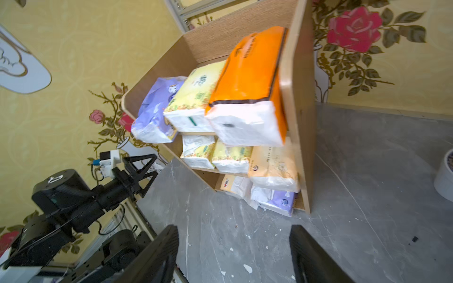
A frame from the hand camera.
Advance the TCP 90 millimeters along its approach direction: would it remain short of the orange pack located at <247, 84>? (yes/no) Yes
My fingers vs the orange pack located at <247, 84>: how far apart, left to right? Looks like 0.016 meters to the right.
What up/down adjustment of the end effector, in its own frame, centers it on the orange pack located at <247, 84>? You'd move 0.064 meters up.
